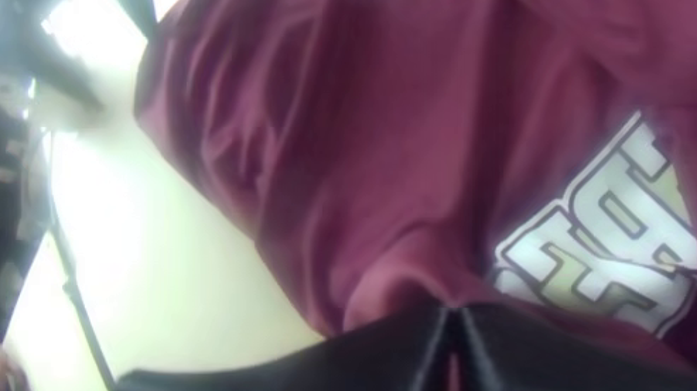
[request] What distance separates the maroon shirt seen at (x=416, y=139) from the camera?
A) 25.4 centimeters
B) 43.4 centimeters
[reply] A)
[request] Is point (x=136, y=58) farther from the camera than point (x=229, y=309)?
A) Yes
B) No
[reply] A)
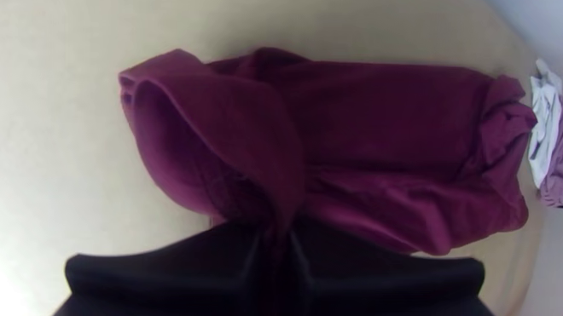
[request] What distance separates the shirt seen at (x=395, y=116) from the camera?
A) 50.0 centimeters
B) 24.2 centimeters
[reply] B)
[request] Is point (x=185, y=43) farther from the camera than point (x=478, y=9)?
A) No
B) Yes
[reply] A)
